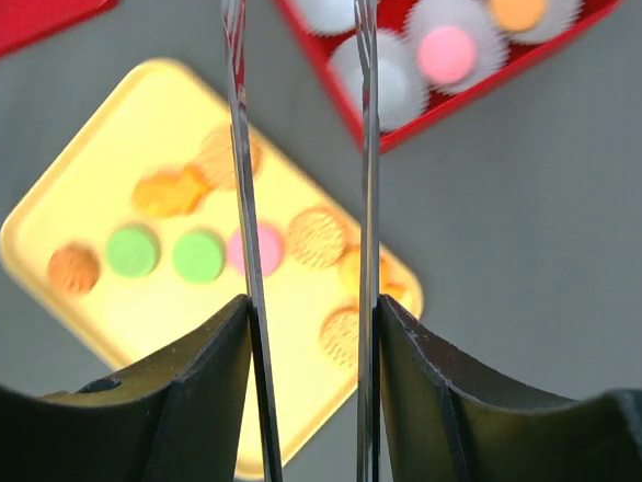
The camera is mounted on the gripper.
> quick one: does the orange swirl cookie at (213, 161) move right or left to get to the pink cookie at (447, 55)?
right
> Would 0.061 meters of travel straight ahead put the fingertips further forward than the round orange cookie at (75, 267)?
nope
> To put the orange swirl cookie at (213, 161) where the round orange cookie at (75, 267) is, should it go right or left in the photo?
left
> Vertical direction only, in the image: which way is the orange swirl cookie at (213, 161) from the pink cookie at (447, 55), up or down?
down
